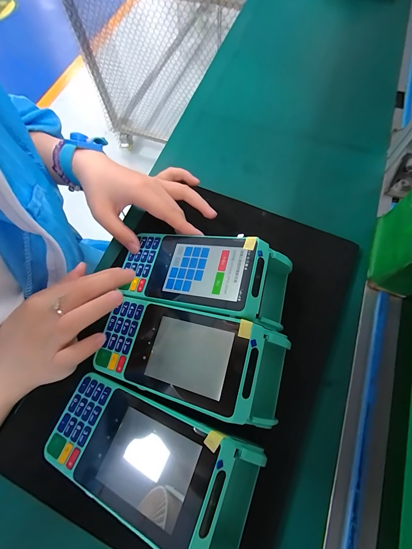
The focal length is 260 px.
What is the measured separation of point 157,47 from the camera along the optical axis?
0.89 m

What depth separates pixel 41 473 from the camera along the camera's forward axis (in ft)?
0.76

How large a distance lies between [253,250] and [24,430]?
0.903 ft

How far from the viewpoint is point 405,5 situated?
0.49 m

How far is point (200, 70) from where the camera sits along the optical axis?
891 mm

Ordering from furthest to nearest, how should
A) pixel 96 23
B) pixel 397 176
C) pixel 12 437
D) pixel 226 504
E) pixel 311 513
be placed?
pixel 96 23 → pixel 397 176 → pixel 12 437 → pixel 311 513 → pixel 226 504

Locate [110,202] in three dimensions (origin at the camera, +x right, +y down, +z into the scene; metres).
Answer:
(-0.097, -0.073, 0.264)

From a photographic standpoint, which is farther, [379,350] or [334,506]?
[379,350]

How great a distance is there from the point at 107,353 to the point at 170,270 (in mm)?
97

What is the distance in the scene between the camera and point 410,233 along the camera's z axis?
0.24 metres

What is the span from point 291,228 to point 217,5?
0.76m

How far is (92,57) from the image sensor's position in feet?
3.10

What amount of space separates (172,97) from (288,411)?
1.17m

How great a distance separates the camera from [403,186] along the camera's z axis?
1.077ft

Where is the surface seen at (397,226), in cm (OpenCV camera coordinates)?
(19.6, -4.9, 26.8)

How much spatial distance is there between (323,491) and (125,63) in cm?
127.9

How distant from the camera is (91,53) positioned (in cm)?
93.6

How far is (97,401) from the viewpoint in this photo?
22.6 centimetres

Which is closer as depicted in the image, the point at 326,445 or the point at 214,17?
the point at 326,445

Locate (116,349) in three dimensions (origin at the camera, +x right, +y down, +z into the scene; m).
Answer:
(-0.082, 0.069, 0.241)

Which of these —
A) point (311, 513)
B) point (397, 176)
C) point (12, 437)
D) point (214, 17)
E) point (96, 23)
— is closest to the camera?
point (311, 513)

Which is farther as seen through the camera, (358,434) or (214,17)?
(214,17)

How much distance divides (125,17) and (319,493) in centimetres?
119.7
